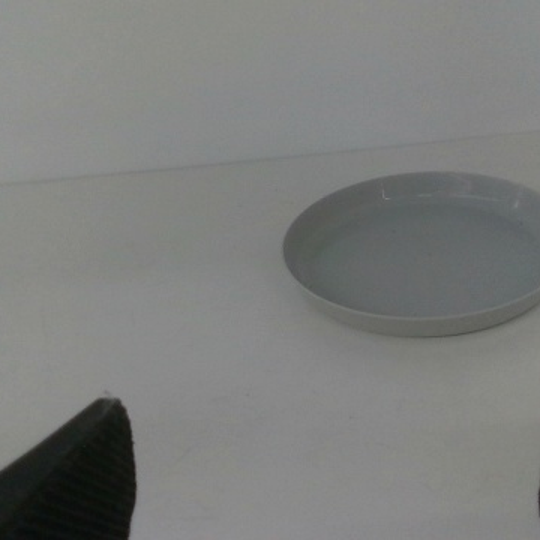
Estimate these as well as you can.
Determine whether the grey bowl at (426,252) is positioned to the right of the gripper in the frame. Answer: Yes.
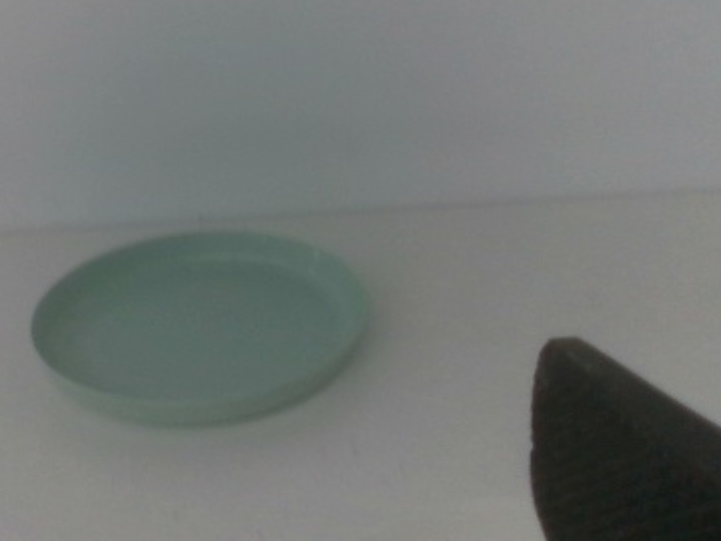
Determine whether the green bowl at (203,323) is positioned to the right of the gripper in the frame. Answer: No.
